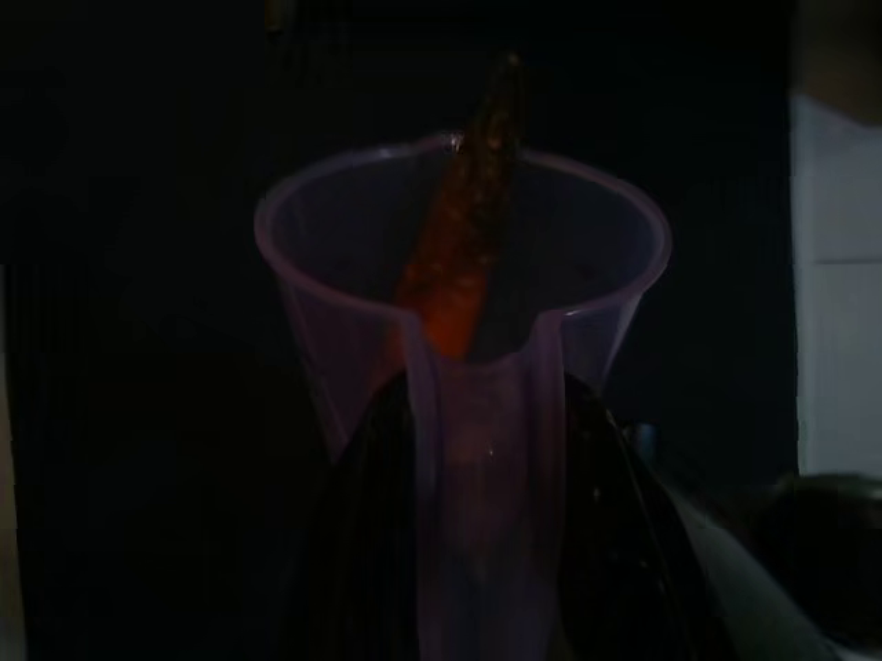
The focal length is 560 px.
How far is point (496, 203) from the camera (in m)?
0.155
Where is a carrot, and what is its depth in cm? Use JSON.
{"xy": [463, 248], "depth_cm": 15.6}
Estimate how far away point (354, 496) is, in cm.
7.1
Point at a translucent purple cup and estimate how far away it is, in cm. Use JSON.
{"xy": [488, 455], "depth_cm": 8.6}
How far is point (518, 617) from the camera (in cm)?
9.0
